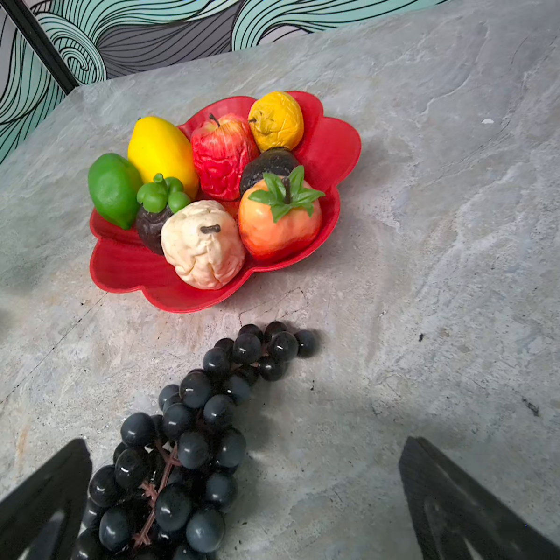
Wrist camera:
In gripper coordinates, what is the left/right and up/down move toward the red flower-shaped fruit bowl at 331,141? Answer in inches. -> You'd move 3.0 inches right and 2.5 inches up.
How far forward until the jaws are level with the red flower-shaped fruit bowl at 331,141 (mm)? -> About 227 millimetres, forward only.
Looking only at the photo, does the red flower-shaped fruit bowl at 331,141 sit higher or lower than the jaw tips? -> The red flower-shaped fruit bowl at 331,141 is higher in the photo.
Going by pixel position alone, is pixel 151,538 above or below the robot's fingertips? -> Pixel 151,538 appears below the robot's fingertips in the shot.
